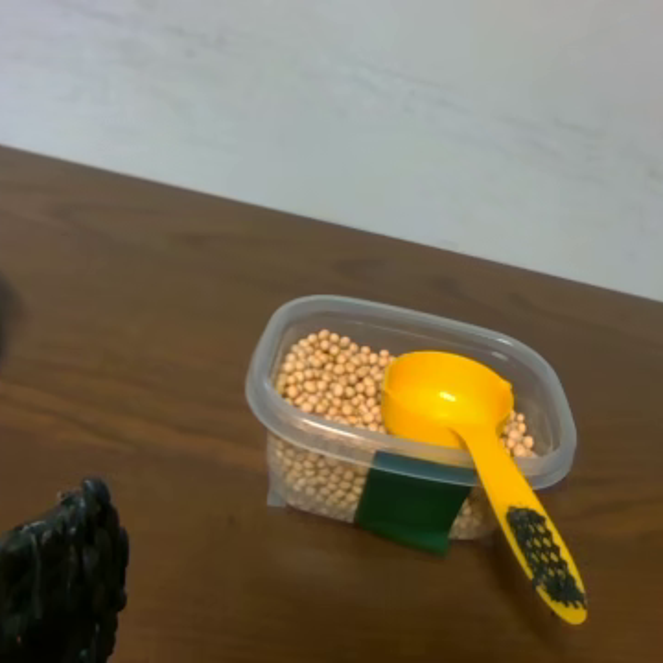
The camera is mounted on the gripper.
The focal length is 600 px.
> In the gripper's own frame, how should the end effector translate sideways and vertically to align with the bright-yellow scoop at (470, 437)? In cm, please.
Right: 2.6 centimetres, down: 8.4 centimetres.
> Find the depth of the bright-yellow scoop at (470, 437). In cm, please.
About 26.6 centimetres.
